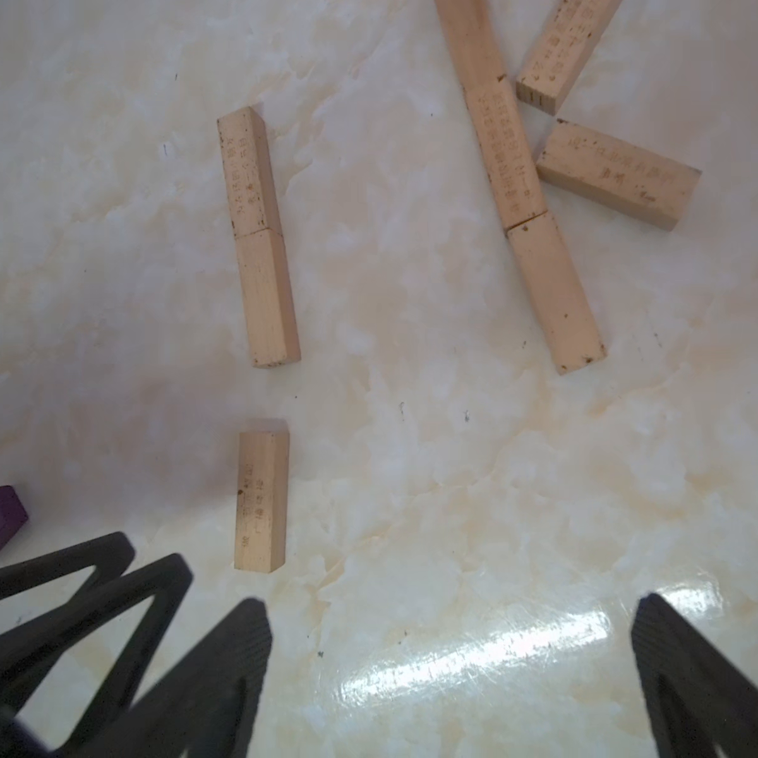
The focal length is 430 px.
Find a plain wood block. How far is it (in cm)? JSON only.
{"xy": [593, 164], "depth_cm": 21.4}
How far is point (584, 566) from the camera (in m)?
0.220
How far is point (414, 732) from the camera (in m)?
0.236
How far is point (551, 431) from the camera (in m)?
0.227
